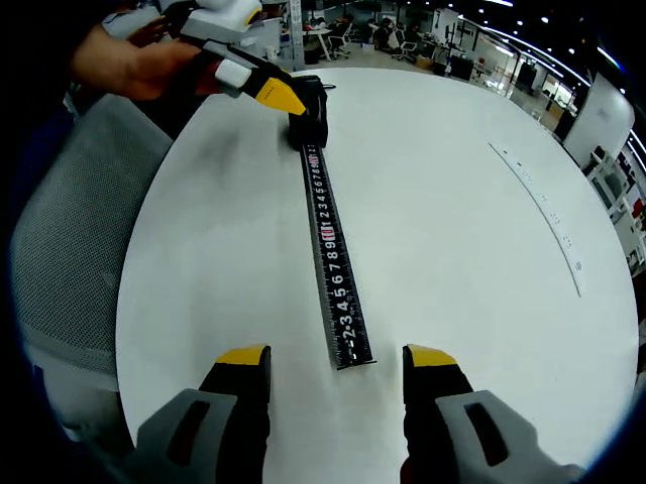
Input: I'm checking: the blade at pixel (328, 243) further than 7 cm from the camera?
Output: yes
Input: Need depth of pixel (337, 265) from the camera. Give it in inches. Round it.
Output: 6 in
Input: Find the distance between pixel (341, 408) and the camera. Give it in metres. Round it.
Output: 0.12 m
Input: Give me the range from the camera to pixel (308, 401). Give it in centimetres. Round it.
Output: 12 cm
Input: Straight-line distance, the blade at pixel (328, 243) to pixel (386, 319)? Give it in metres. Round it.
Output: 0.07 m
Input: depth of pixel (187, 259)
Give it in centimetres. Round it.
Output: 17 cm
